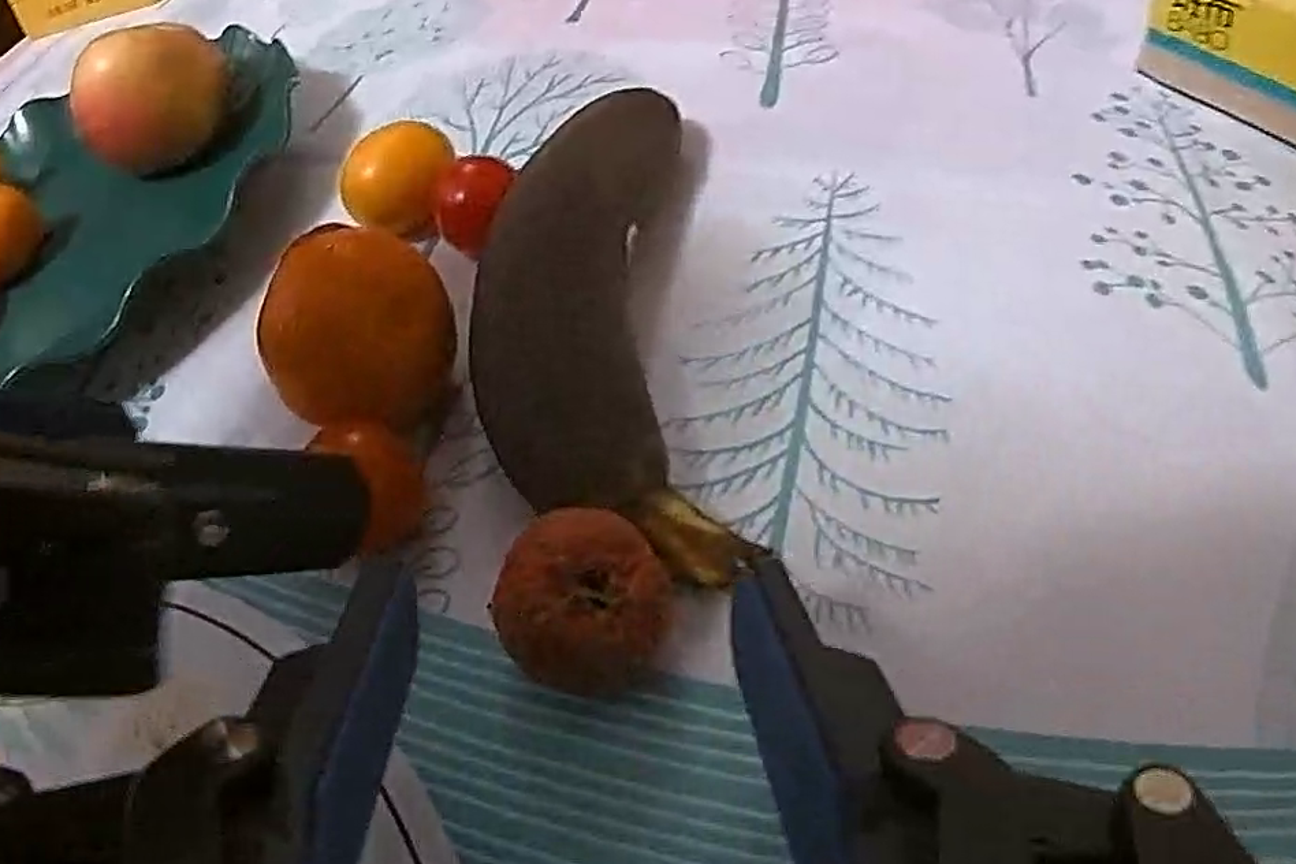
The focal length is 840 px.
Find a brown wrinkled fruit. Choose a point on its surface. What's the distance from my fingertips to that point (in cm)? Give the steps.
Where the fingertips would meet: pixel (581, 591), depth ≈ 12.9 cm
Brown wrinkled fruit: pixel (584, 603), depth ≈ 13.1 cm
Forward = object depth - fingertip depth = 13.1 - 12.9 = 0.2 cm
Right of the fingertips ≈ 0.1 cm
Down from the fingertips ≈ 0.3 cm
Total distance = √(forward² + right² + down²) = √(0.2² + 0.1² + 0.3²) = 0.4 cm
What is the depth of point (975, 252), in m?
0.198
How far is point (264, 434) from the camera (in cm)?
20.4
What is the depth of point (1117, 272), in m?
0.184
